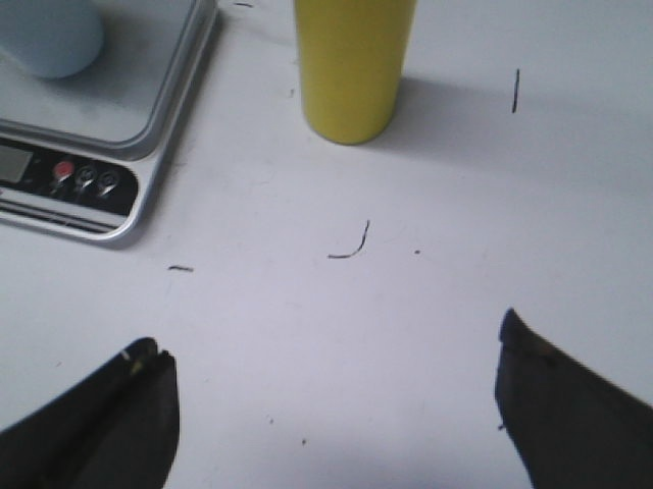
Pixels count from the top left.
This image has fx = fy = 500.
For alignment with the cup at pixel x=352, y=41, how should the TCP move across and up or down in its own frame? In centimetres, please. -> 1.0 centimetres right and 7.2 centimetres up
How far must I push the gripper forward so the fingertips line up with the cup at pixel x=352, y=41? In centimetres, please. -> ~17.3 centimetres
